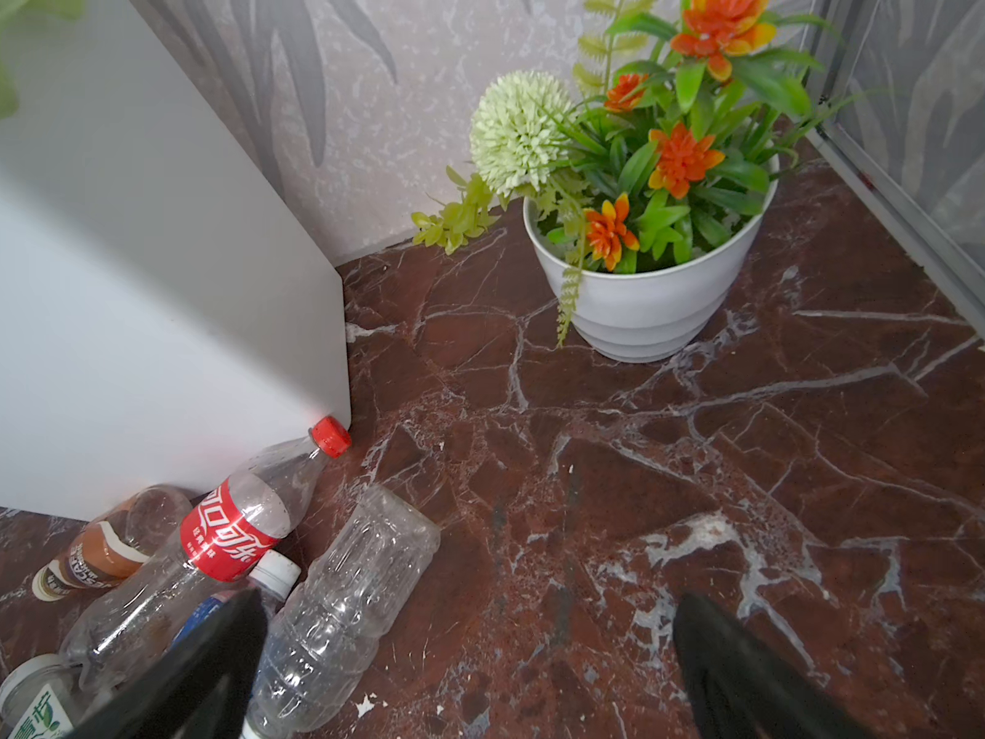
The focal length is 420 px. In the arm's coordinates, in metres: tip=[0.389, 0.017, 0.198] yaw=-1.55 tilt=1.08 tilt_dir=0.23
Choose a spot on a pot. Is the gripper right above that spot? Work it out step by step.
Pot: at (641, 314)
Spot straight below the gripper: (576, 639)
Offset right in the picture ≈ 0.069 m
Offset up in the picture ≈ 0.142 m
Picture right, in the arm's axes = (cos(yaw), sin(yaw)) = (cos(-1.55), sin(-1.55)) = (0.021, -1.000)
Picture up, in the arm's axes = (-sin(yaw), cos(yaw)) = (1.000, 0.021)
Move = offset right × picture right + offset up × picture up = 0.069 × (0.021, -1.000) + 0.142 × (1.000, 0.021) = (0.143, -0.066) m
Target = tip + move = (0.389, 0.017) + (0.143, -0.066) = (0.532, -0.049) m
Length of the move = √(0.143² + (-0.066)²) = 0.157 m
Lined up (within 0.02 m)? 0.157 ≥ 0.02, so no
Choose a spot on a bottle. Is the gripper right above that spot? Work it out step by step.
Bottle: at (255, 509)
Spot straight below the gripper: (576, 639)
Offset right in the picture ≈ -0.207 m
Offset up in the picture ≈ 0.077 m
Picture right, in the arm's axes = (cos(yaw), sin(yaw)) = (cos(-1.55), sin(-1.55)) = (0.021, -1.000)
Picture up, in the arm's axes = (-sin(yaw), cos(yaw)) = (1.000, 0.021)
Move = offset right × picture right + offset up × picture up = -0.207 × (0.021, -1.000) + 0.077 × (1.000, 0.021) = (0.073, 0.209) m
Target = tip + move = (0.389, 0.017) + (0.073, 0.209) = (0.462, 0.226) m
Length of the move = √(0.073² + 0.209²) = 0.221 m
Lined up (within 0.02 m)? 0.221 ≥ 0.02, so no
